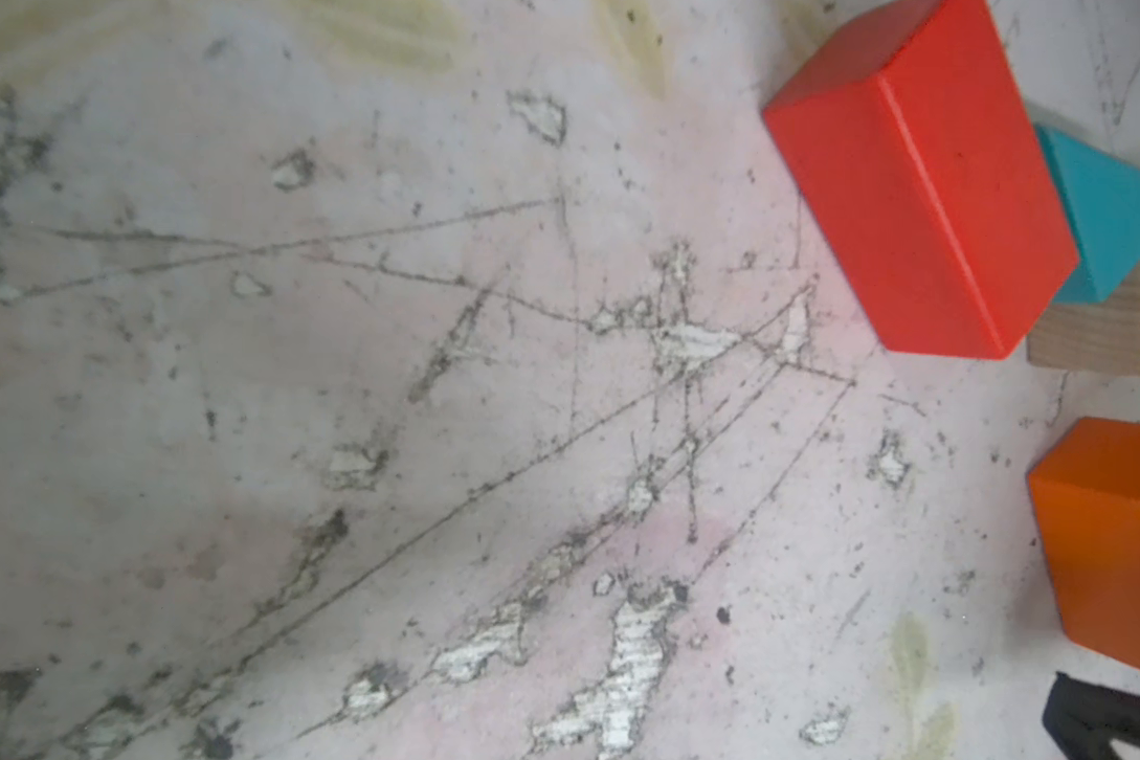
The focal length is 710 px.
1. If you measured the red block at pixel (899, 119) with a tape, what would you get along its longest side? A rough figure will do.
7 cm.
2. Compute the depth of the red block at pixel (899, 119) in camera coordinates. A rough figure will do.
12 cm.
